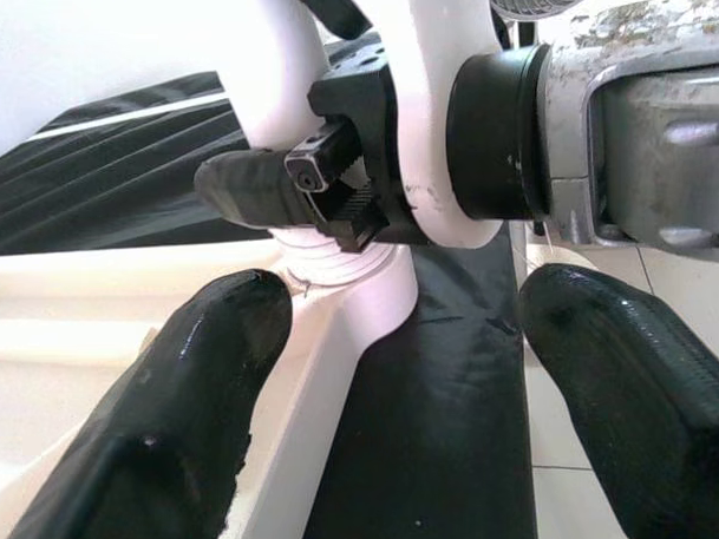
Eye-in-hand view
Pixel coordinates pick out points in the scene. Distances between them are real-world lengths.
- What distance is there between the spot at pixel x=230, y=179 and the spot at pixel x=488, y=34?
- 9.8 cm.
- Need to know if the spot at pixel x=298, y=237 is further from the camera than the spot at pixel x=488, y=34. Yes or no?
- Yes.
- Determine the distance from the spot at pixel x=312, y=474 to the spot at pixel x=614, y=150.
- 14.9 cm.
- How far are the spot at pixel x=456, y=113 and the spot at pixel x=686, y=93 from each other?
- 4.9 cm.
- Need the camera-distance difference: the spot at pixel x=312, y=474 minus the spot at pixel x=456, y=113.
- 6.3 cm.
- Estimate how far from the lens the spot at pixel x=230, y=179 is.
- 17.2 cm.
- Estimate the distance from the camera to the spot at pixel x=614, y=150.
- 10.1 cm.
